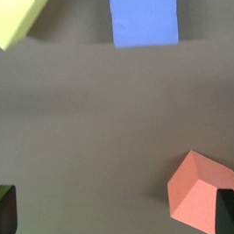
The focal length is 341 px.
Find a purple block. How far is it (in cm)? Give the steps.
Position in the image: (144, 10)
Opposite edges: (112, 14), (176, 10)
Size in pixels = √((176 - 112)² + (14 - 10)²) = 64 px
Real size ≈ 5.8 cm
Depth = focal length × real size / size in pixels = 341 × 5.8 / 64 = 30.9 cm
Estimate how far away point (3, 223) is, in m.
0.138
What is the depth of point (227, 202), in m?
0.135
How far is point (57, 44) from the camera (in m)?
0.378
